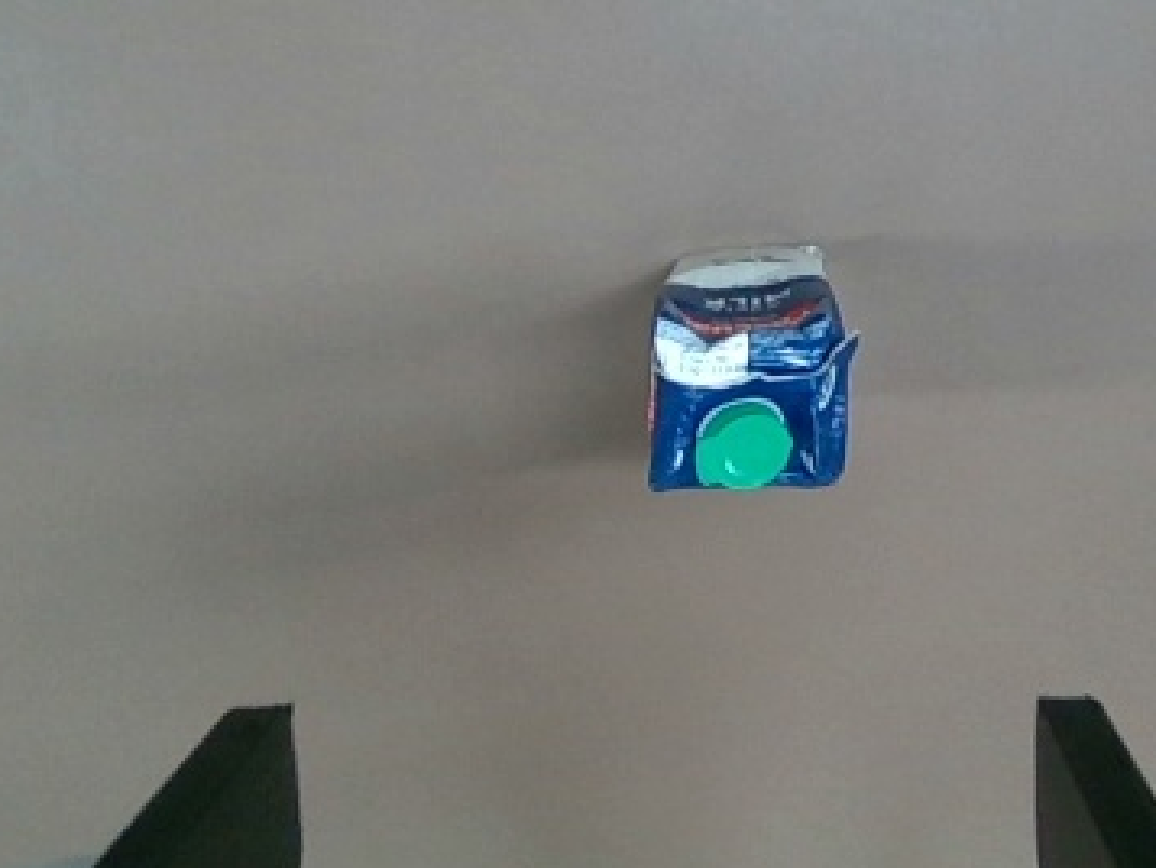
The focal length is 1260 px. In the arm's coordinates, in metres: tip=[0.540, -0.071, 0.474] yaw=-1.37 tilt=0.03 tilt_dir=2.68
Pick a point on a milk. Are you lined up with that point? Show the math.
Milk: pixel (746, 383)
Spot straight below the gripper: (726, 308)
Error right in the picture ≈ 0.007 m
Error up in the picture ≈ -0.020 m
Picture right, in the arm's axes = (cos(yaw), sin(yaw)) = (cos(-1.37), sin(-1.37)) = (0.199, -0.980)
Picture up, in the arm's axes = (-sin(yaw), cos(yaw)) = (0.980, 0.199)
Move = error right × picture right + error up × picture up = 0.007 × (0.199, -0.980) + (-0.020) × (0.980, 0.199) = (-0.018, -0.011) m
Target = tip + move = (0.540, -0.071) + (-0.018, -0.011) = (0.522, -0.082) m
Distance to move = √((-0.018)² + (-0.011)²) = 0.021 m
Lined up (within 0.02 m)? 0.021 ≥ 0.02, so no
